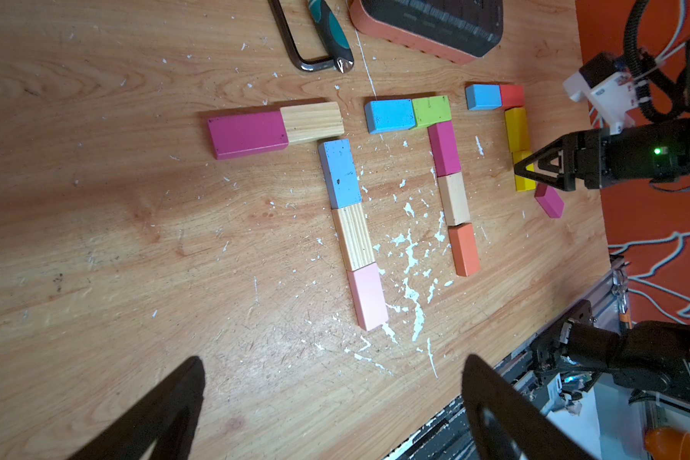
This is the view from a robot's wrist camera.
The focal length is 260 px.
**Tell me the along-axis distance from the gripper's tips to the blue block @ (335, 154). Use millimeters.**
approximately 186mm

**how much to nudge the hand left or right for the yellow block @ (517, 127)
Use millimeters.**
right: 279mm

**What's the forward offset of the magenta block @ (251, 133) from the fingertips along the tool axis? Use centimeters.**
approximately 15.8cm

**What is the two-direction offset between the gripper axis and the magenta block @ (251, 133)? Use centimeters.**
left: 6.7cm, up: 5.4cm

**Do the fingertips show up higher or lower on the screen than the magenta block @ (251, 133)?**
lower

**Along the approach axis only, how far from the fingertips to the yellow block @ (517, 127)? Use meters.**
approximately 0.346m

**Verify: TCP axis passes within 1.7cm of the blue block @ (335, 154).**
no

